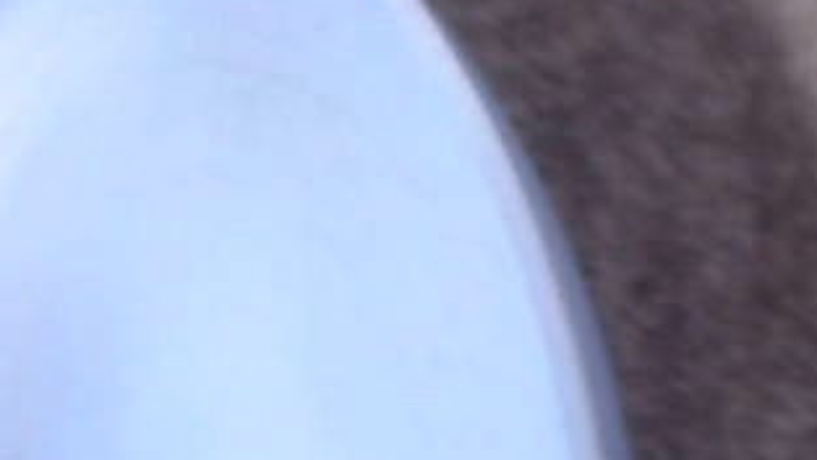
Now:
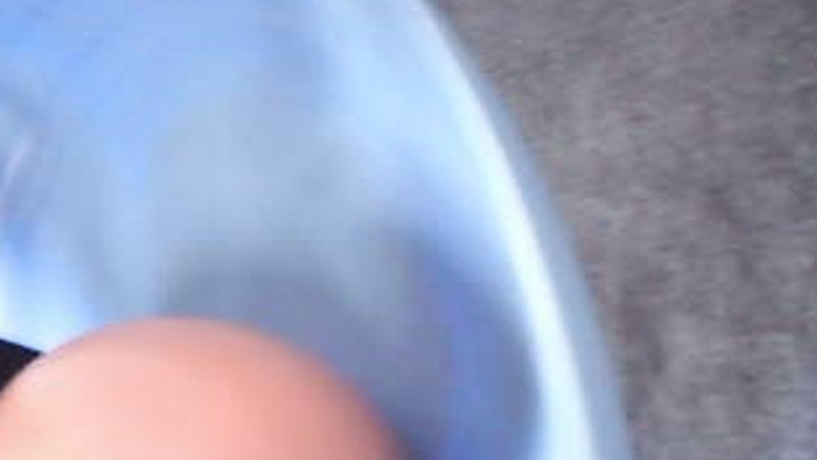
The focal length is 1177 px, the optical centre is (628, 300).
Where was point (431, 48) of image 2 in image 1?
moved
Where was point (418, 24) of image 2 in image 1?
moved
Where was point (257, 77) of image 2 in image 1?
out of view
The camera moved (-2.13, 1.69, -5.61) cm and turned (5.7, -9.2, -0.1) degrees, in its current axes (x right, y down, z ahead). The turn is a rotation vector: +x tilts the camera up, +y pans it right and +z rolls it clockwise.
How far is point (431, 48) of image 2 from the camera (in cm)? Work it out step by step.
In image 1: it moved, so can't triangulate
Depth by eye ≈ 10.3 cm
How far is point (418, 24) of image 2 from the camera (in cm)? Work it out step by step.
In image 1: it moved, so can't triangulate
Depth by eye ≈ 10.4 cm
